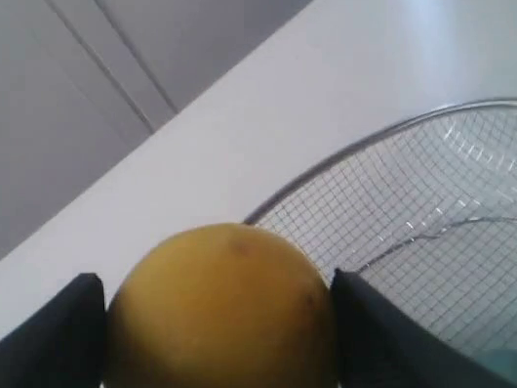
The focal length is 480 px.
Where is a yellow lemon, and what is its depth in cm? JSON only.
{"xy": [222, 332], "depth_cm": 9.6}
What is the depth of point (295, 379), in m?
0.10
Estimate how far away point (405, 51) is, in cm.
41.8
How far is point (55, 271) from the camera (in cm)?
49.3
